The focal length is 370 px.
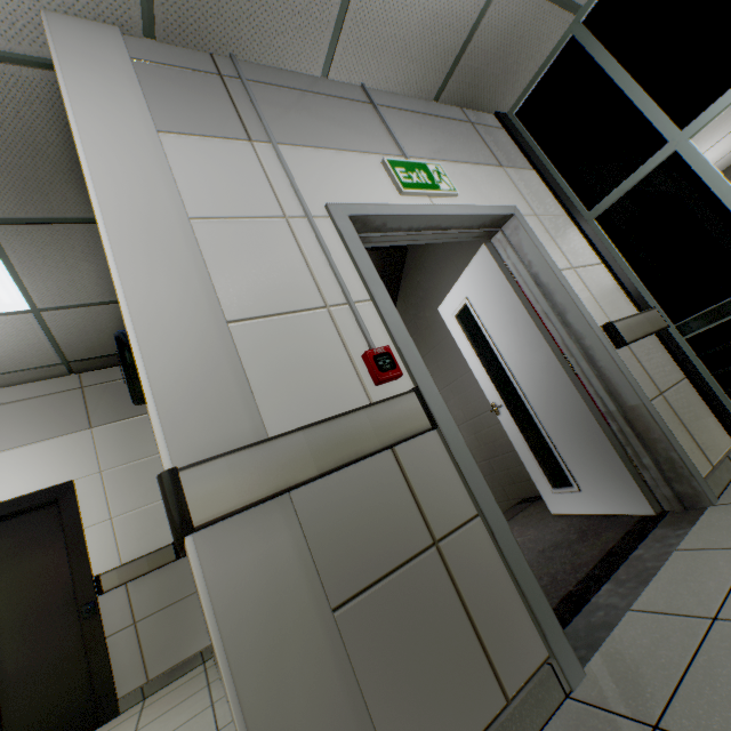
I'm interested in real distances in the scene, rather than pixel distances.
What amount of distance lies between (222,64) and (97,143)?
1016 millimetres

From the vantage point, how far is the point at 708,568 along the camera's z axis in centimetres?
152

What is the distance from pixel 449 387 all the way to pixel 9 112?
4.29 meters

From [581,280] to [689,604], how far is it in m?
1.96

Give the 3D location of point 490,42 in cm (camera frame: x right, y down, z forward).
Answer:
(91, -234, 265)

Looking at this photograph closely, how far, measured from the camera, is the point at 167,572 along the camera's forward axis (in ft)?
12.2

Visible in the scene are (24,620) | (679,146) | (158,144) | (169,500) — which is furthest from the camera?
(24,620)

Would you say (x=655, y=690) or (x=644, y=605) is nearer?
(x=655, y=690)

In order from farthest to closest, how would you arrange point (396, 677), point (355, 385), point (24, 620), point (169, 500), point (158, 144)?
point (24, 620) → point (158, 144) → point (355, 385) → point (396, 677) → point (169, 500)

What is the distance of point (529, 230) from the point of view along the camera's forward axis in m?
2.54

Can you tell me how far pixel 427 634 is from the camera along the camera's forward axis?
1.14 m

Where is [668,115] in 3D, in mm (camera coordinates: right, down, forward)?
(2052, -1688, 2473)

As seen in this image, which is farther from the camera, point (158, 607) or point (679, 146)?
point (158, 607)

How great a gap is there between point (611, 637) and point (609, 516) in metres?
1.33

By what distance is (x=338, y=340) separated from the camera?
1503mm

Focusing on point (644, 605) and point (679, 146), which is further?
point (679, 146)

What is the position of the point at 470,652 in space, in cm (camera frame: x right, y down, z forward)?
(33, 92, 117)

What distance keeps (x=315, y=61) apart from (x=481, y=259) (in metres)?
1.70

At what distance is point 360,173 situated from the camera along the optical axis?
2.08 m

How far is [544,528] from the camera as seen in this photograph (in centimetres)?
285

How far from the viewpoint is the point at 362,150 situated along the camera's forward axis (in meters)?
2.19

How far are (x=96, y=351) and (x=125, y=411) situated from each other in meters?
0.74

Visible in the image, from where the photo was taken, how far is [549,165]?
3135 mm
